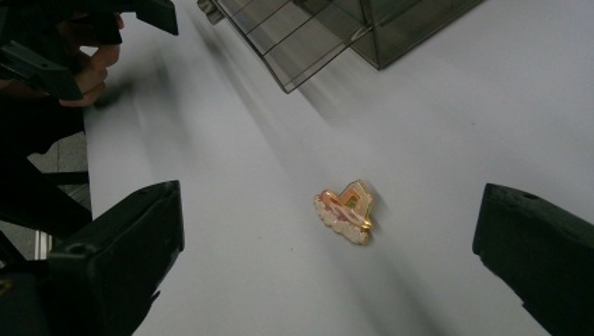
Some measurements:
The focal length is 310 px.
> I need the actual distance from the point at (x=334, y=116) to the point at (x=374, y=79), not the on-screen one. Tell me briefly.
The distance is about 4.0 cm.
> I need the actual distance from the point at (x=492, y=122) to the point at (x=349, y=248), not the on-screen one. Tell me briefly.
The distance is about 10.5 cm.
> I need the actual distance from the point at (x=353, y=27) to the point at (x=338, y=81), not the on-screen one. Tell me briefly.
The distance is about 4.6 cm.
> Which object has the greater depth, the point at (x=353, y=27) or the point at (x=374, y=79)? Tell me briefly.
The farther one is the point at (x=374, y=79).
> How far off is the point at (x=349, y=248) from whoever took this picture? Tell me briefly.
Approximately 16.3 cm.
> The point at (x=338, y=81) is how far from the camera? Tell me briefly.
Roughly 22.2 cm from the viewpoint.
> The point at (x=334, y=116) is how far from the camera? Tell me briefly.
About 20.8 cm from the camera.
> How much more distant from the viewpoint is the point at (x=492, y=122) than the point at (x=509, y=269)? Tell me briefly.
The gap is 9.0 cm.
